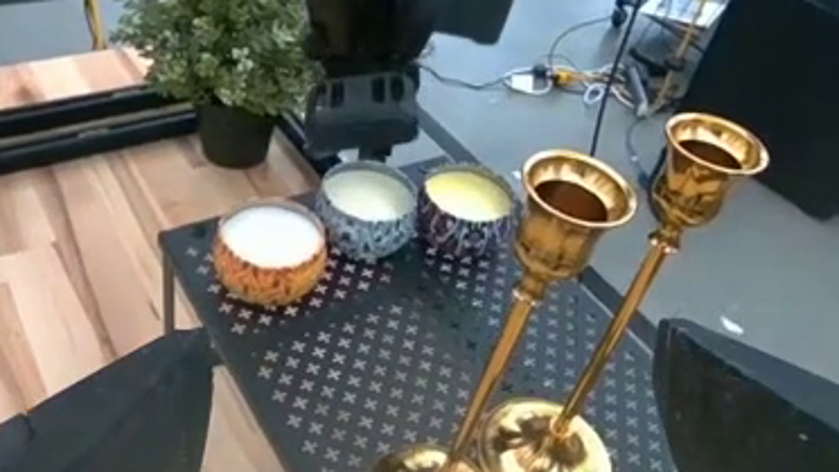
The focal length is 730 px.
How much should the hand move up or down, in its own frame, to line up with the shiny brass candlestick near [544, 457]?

down: 16.9 cm

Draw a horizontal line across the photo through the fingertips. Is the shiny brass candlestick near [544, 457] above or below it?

below

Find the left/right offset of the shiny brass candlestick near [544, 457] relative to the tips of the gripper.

right: 7.2 cm

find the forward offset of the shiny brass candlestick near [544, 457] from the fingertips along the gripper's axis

19.0 cm

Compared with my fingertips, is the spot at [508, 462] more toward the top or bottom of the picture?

bottom

